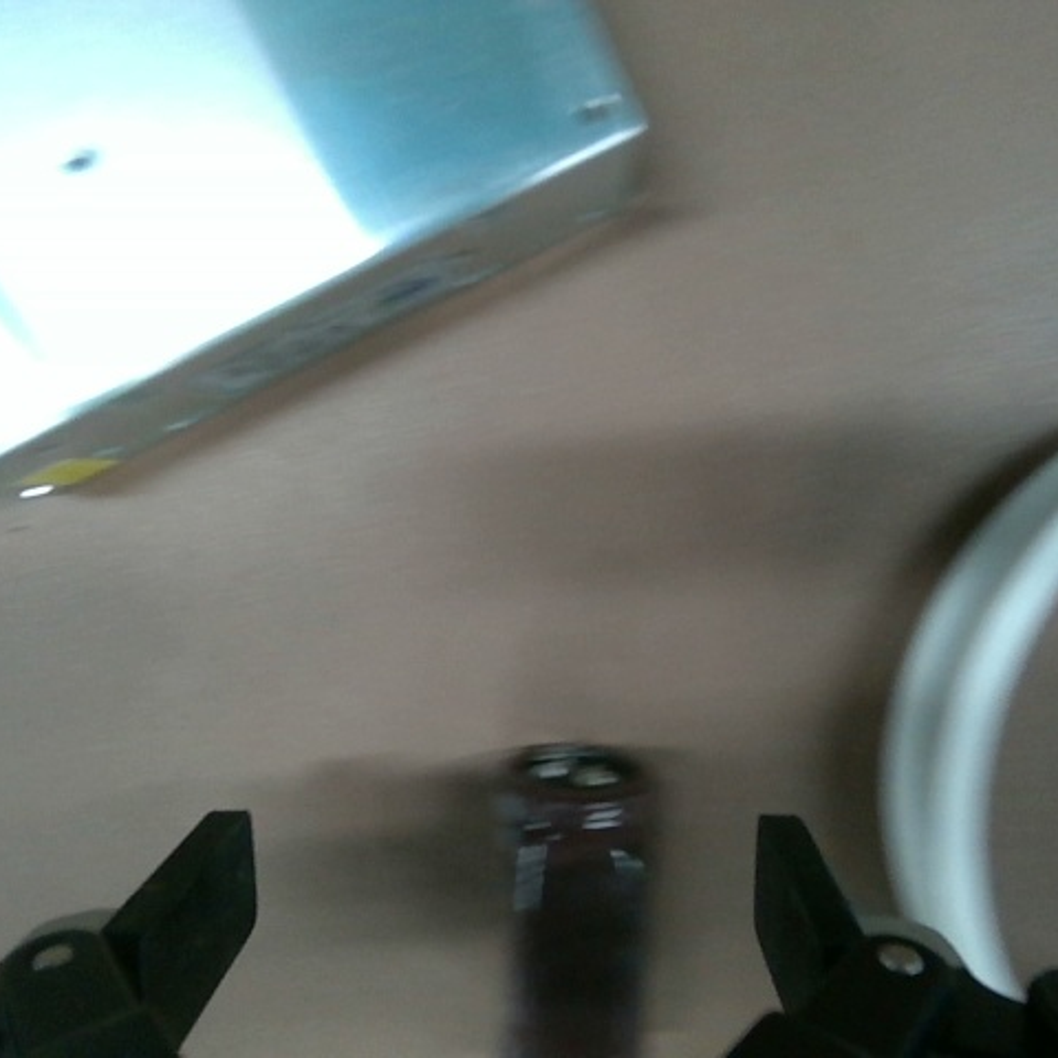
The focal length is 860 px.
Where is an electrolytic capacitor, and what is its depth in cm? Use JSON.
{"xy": [574, 884], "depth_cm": 15.4}
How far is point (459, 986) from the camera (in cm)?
18.1
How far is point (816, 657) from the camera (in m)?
0.173
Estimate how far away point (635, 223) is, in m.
0.167
